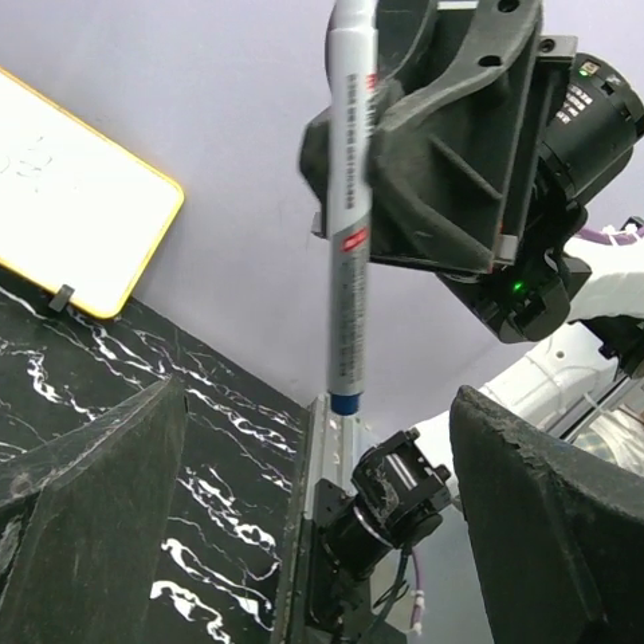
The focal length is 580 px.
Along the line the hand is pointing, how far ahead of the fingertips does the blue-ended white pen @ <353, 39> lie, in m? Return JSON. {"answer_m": 0.049}
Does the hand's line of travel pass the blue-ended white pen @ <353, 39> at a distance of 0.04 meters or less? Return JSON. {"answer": false}
